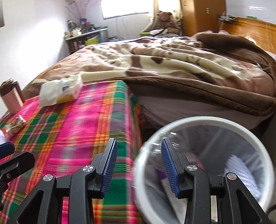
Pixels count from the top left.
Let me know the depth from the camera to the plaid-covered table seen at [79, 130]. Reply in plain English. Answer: About 280 millimeters from the camera.
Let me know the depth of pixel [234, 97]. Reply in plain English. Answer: About 445 millimeters from the camera.
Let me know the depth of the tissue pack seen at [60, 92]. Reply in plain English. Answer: About 349 millimeters from the camera.
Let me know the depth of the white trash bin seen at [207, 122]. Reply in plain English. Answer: About 257 millimeters from the camera.
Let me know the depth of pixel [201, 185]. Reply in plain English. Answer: About 61 millimeters from the camera.
